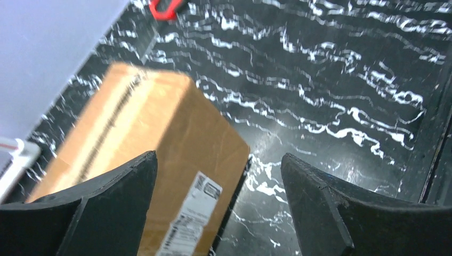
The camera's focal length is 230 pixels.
Prompt: Figure out whether the box at pixel <150, 112> lies left or right of the hand.
Response: Left

Prompt: Given the gripper's current pointing direction, how far ahead of the fingertips is the box at pixel <150, 112>?
Response: 6.8 cm

